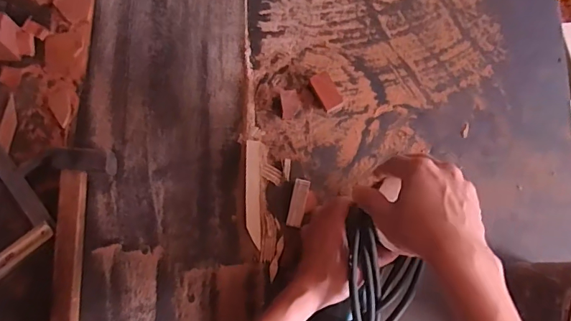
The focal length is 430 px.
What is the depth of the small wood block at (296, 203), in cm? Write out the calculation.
Edges: (303, 179), (293, 228)
True span ≈ 6.5 cm
Span in pixels = √((303 - 293)² + (228 - 179)²) = 50 px
Distance from the camera = focal length · true span / span in pixels = 430 · 6.5 / 50 = 55.9 cm
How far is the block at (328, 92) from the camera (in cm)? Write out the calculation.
Edges: (315, 74), (337, 110)
True span ≈ 5.8 cm
Span in pixels = √((337 - 315)² + (110 - 74)²) = 42 px
Distance from the camera = focal length · true span / span in pixels = 430 · 5.8 / 42 = 59.4 cm
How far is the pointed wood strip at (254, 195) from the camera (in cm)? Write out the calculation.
Edges: (253, 139), (253, 245)
True span ≈ 14.0 cm
Span in pixels = 245 - 139 = 106 px
Distance from the camera = focal length · true span / span in pixels = 430 · 14.0 / 106 = 56.8 cm
